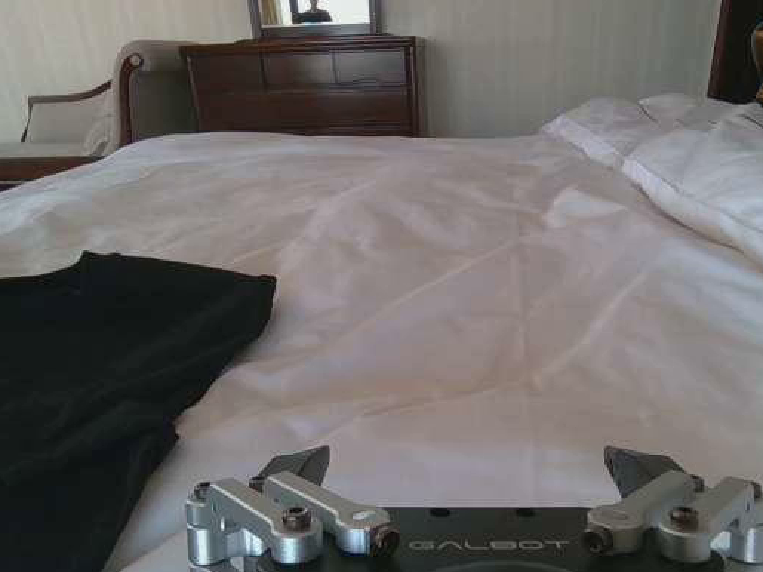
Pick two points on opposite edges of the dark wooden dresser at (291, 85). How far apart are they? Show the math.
Real span ≈ 113.7 cm
Endpoints: (191, 85), (420, 85)
Span in the image = 420 - 191 = 229 px
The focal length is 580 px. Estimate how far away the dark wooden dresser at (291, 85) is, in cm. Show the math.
Depth = focal length × real span / span in the image = 580 × 113.7 / 229 = 288.0 cm
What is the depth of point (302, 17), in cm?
310.1
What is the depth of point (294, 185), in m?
0.911
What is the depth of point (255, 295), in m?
0.487
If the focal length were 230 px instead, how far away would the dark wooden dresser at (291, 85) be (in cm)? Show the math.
Depth = focal length × real span / span in the image = 230 × 113.7 / 229 = 114.2 cm
